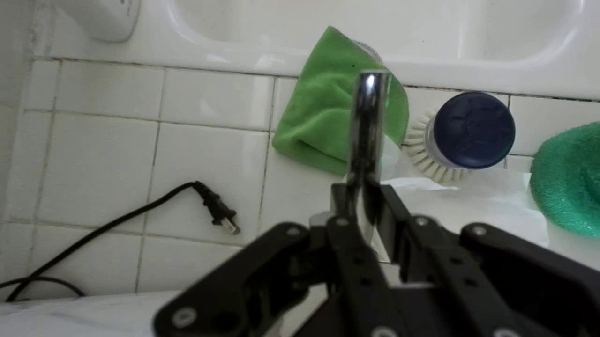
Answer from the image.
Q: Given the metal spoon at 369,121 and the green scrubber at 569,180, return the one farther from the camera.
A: That's the green scrubber.
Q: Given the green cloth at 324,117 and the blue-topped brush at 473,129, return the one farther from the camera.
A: That's the green cloth.
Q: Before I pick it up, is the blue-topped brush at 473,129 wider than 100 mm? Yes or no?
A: no
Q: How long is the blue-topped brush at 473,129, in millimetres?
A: Roughly 91 mm at its longest.
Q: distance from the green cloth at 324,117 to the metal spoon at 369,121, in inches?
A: My estimate is 5.8 in.
